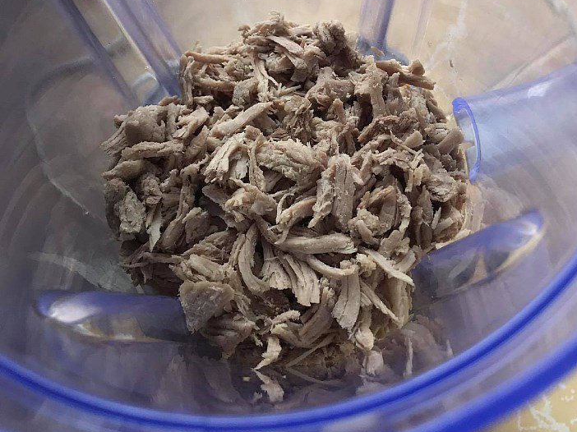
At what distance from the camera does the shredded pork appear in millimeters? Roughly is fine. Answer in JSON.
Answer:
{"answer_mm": 267}
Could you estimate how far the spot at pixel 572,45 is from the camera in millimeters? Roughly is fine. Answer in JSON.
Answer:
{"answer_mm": 254}
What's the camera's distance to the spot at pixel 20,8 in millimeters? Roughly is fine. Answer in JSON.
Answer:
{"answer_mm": 271}
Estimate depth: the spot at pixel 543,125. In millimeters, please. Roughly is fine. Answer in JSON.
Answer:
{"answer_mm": 253}
